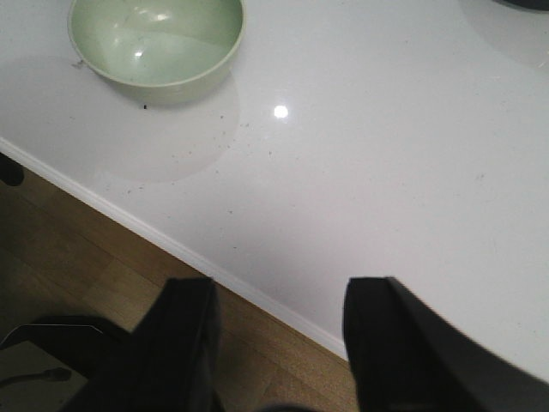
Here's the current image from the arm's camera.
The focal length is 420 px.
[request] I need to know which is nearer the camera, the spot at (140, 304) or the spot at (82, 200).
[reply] The spot at (82, 200)
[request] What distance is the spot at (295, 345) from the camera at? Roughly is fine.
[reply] 97 centimetres
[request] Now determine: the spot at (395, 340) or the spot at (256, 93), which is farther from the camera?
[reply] The spot at (256, 93)
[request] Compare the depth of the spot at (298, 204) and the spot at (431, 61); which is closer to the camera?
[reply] The spot at (298, 204)
